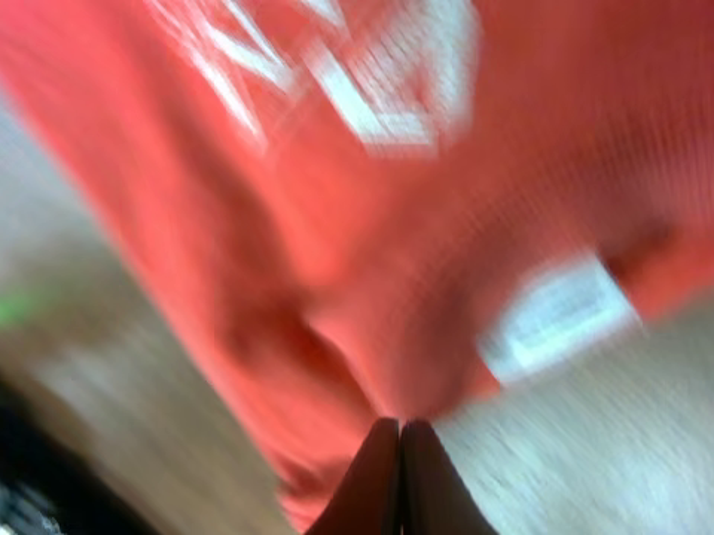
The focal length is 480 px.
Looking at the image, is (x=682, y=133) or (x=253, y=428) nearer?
(x=682, y=133)

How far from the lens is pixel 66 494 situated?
0.874 ft

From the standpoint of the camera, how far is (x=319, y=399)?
16.5cm

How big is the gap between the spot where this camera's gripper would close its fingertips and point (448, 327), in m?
0.049

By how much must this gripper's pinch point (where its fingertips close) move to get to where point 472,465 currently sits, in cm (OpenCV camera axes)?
(3.1, 3.4, 6.8)

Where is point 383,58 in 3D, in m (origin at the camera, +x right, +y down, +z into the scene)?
(0.006, -0.050, 0.115)

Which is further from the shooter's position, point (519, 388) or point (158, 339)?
point (158, 339)

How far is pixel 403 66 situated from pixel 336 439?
0.121m

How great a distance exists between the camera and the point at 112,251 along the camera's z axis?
0.191 meters

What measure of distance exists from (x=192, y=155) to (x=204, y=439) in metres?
0.129

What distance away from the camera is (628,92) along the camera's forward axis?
9.7cm

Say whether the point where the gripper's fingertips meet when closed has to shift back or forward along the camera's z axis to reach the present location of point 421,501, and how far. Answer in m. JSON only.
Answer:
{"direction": "back", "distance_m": 0.034}

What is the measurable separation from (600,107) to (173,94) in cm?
11.4

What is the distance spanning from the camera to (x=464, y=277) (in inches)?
5.07

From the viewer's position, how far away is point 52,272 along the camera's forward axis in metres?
0.210

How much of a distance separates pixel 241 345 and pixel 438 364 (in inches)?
2.58

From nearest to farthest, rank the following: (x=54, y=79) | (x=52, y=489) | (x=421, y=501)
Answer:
1. (x=421, y=501)
2. (x=54, y=79)
3. (x=52, y=489)

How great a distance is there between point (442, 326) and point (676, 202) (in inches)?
2.63

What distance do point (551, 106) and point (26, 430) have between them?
0.303 metres

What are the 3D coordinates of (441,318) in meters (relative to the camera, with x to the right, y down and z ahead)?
(0.024, 0.015, 0.136)

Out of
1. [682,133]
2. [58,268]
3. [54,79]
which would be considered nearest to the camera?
[682,133]

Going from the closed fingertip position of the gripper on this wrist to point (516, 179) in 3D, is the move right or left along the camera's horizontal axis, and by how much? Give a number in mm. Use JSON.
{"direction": "right", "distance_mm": 30}

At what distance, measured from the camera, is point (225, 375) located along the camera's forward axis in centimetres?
17.1

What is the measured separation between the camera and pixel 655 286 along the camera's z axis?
11.4 cm

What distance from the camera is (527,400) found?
5.66 inches

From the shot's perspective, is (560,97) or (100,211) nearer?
(560,97)

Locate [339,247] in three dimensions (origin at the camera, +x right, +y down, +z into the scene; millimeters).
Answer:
(-5, -6, 141)
